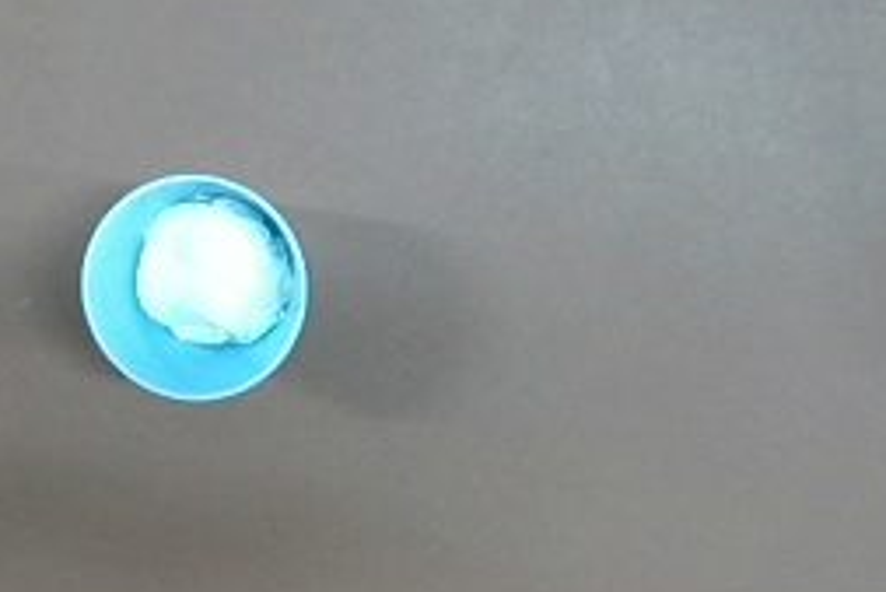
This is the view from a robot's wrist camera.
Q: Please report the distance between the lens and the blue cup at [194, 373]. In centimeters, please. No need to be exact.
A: It's 51 centimeters away.
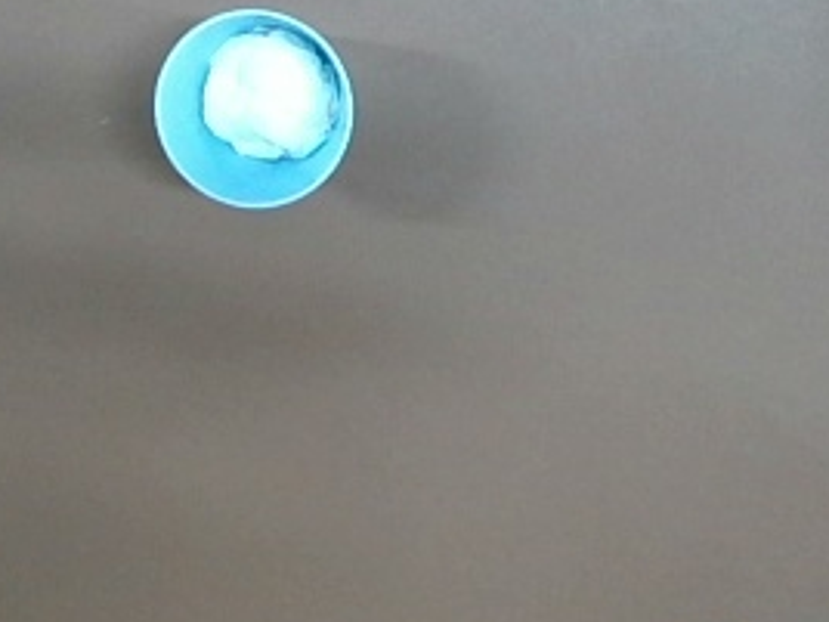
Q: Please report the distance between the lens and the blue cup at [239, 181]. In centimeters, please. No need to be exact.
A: It's 51 centimeters away.
